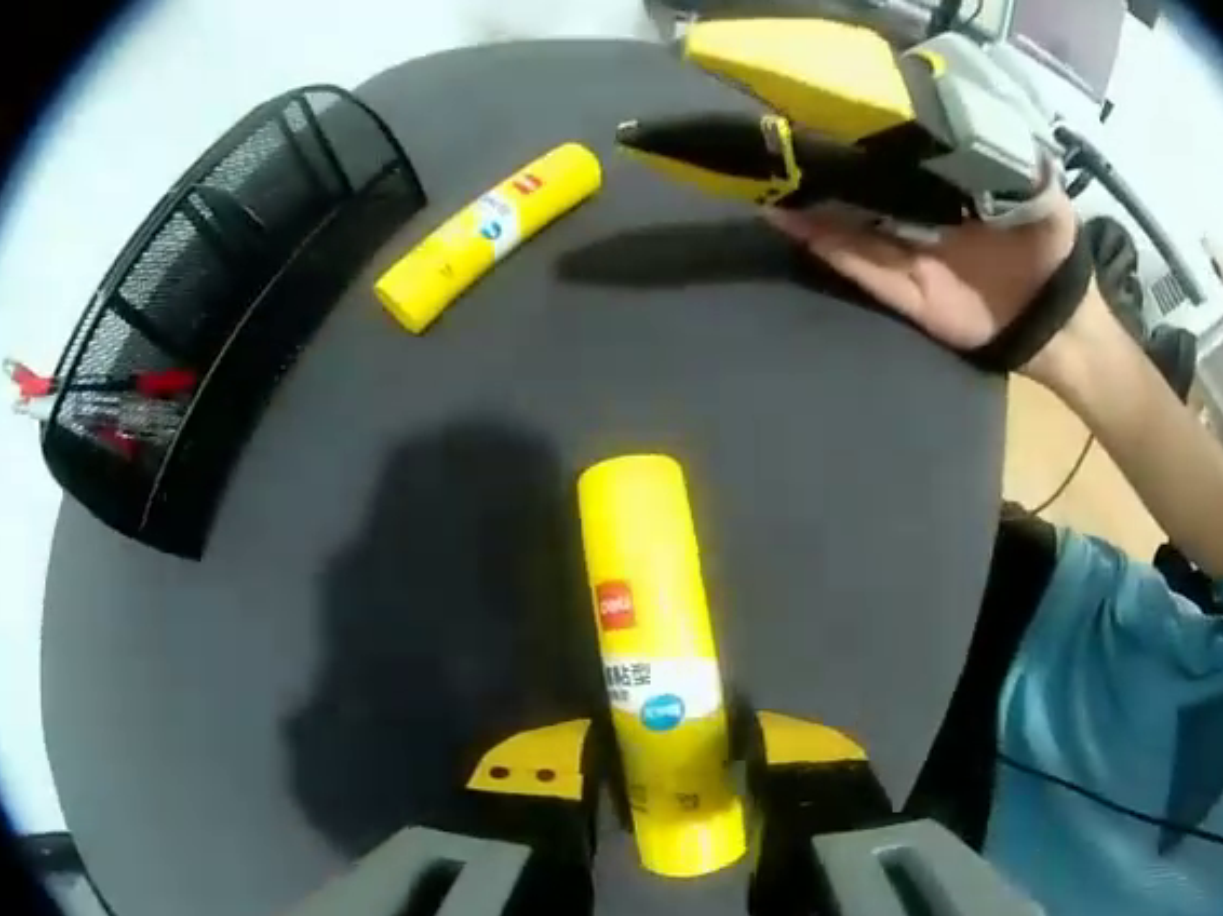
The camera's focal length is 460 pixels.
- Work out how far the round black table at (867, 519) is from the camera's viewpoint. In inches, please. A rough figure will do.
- 6 inches.
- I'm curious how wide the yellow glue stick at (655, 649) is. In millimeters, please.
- 30 millimeters.
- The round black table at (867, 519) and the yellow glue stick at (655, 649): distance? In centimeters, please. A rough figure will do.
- 9 centimeters.
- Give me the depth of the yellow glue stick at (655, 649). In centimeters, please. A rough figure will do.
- 11 centimeters.
